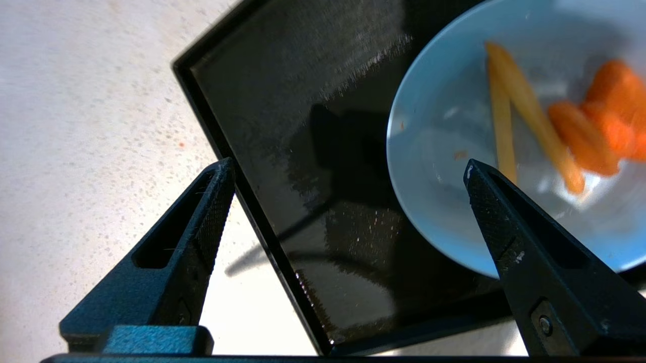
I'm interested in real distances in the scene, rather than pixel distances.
distance point column 142, row 299 and point column 261, row 312 Answer: 8.7 inches
Find the distance between point column 444, row 217 and the camera. Answer: 6.8 inches
Of point column 537, row 253 and point column 261, row 312, which has the smaller depth? Answer: point column 537, row 253
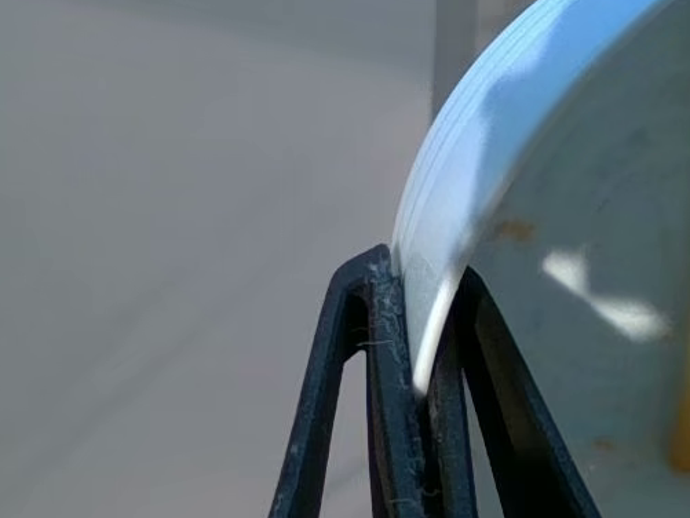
distance point column 28, row 307 and point column 40, row 420 Answer: 1.4 inches
Find the distance between point column 28, row 307 and the camera. Answer: 9.9 inches
Of point column 193, row 50 and point column 32, row 70, which has the smaller depth? Answer: point column 32, row 70
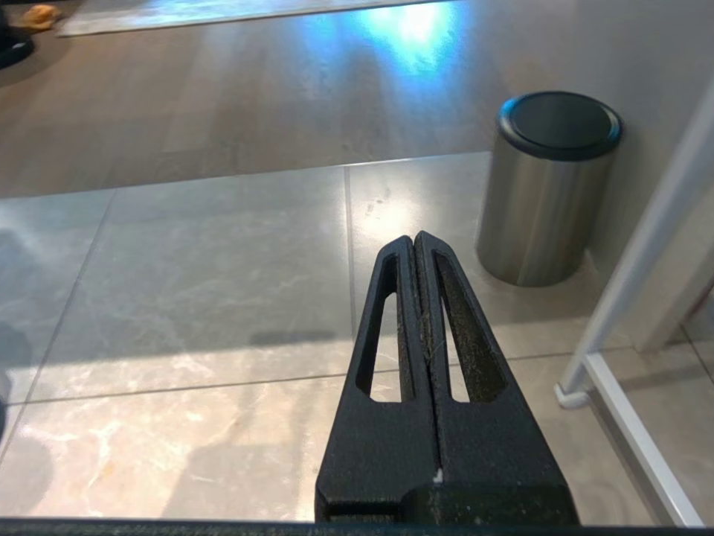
distance point column 201, row 105 and point column 18, row 170 Answer: 20.2 inches
Find the distance between point column 42, row 231 and the camera. Answer: 44.9 inches
Of point column 18, row 170 and point column 335, row 222, which has the smaller depth? Answer: point column 335, row 222
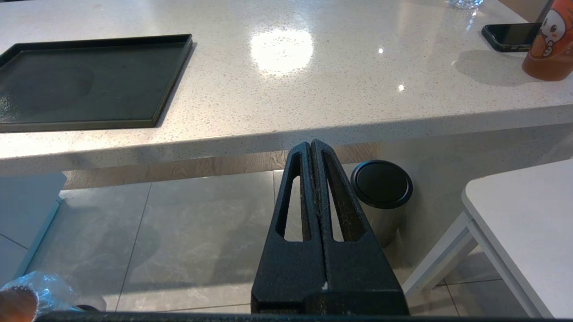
distance point column 288, row 93 and point column 248, row 117 Answer: 3.0 inches
Find the distance between point column 288, row 93 and the camera. Answer: 17.2 inches
Of point column 515, row 24 and point column 67, row 111, which has the smaller depth? Answer: point column 67, row 111
